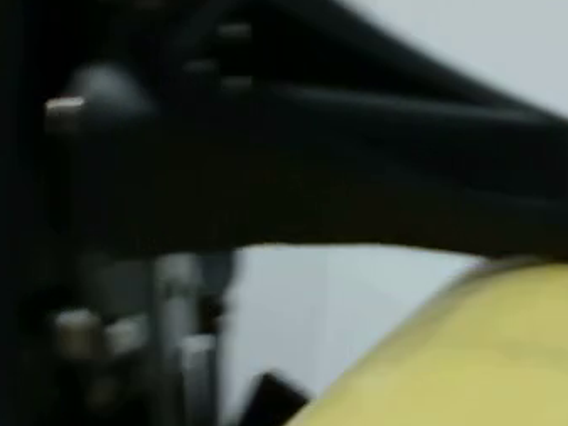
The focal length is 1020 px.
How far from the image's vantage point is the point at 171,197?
0.144 metres

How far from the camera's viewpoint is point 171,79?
0.138 meters

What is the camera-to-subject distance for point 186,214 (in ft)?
0.474

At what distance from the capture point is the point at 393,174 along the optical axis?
5.32 inches

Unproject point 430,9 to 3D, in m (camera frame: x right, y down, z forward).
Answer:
(0.107, -0.149, 0.753)

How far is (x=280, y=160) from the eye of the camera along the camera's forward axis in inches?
5.42

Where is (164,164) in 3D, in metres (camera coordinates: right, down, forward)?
(-0.016, -0.007, 0.141)

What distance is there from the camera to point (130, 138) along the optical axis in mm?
140

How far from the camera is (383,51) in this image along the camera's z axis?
143 millimetres

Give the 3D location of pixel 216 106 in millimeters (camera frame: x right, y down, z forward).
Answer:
(-9, -14, 137)

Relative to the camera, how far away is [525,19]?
70.4 centimetres

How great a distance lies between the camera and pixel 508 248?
0.134 metres
